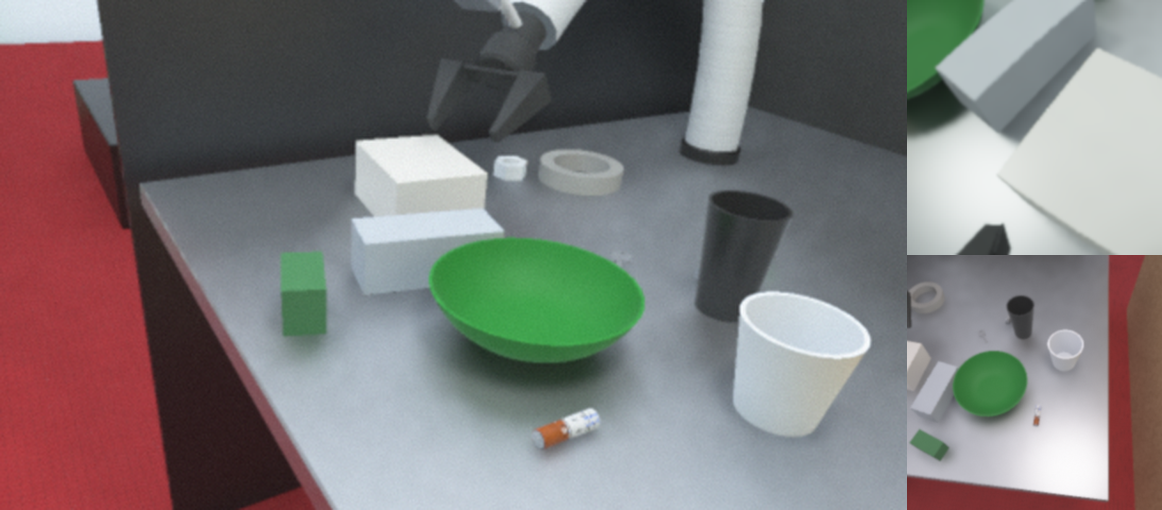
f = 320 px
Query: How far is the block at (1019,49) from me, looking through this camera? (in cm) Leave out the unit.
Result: 23.4
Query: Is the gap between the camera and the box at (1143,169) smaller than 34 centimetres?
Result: Yes
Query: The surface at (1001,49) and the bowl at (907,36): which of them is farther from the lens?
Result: bowl at (907,36)
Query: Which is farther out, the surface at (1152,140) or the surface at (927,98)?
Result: surface at (927,98)
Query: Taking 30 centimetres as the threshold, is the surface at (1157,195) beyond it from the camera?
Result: No
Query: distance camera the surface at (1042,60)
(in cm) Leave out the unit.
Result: 25.5
